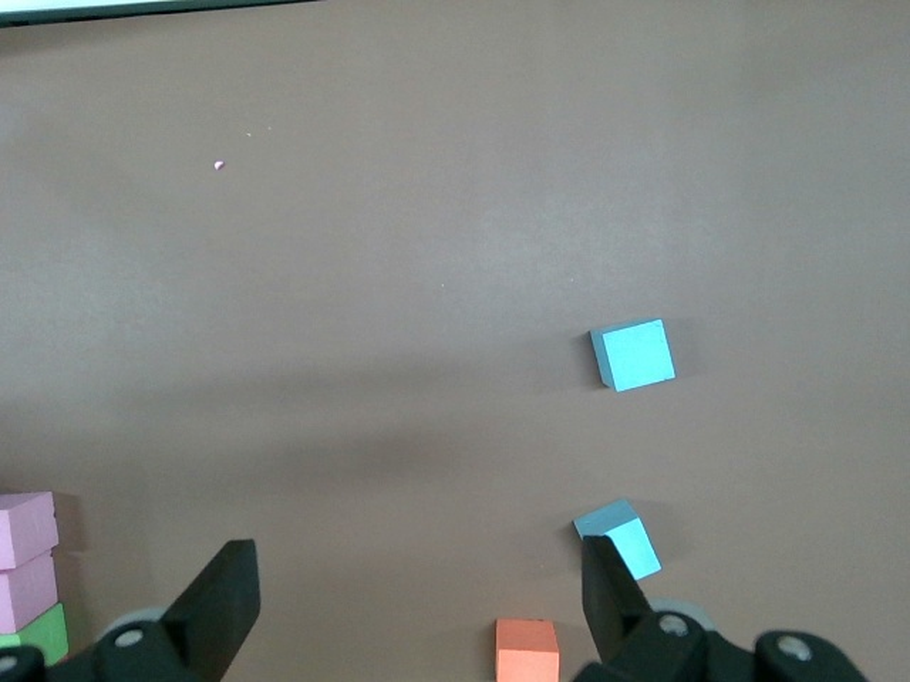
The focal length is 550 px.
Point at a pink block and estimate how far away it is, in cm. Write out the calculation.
Pixel: (26, 515)
Edge pixels: (29, 493), (29, 560)
Span in pixels = 560 - 493 = 67 px
True span: about 6.9 cm
Depth = focal length * true span / span in pixels = 550 * 6.9 / 67 = 56.6 cm
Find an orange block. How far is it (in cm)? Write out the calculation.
Pixel: (526, 642)
Edge pixels: (496, 650), (558, 650)
Span in pixels = 558 - 496 = 62 px
True span: about 6.2 cm
Depth = focal length * true span / span in pixels = 550 * 6.2 / 62 = 55.0 cm
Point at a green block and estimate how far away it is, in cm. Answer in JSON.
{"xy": [46, 632], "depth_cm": 59.7}
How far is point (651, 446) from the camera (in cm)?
59.3
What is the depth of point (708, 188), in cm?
57.3
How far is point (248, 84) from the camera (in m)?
0.579
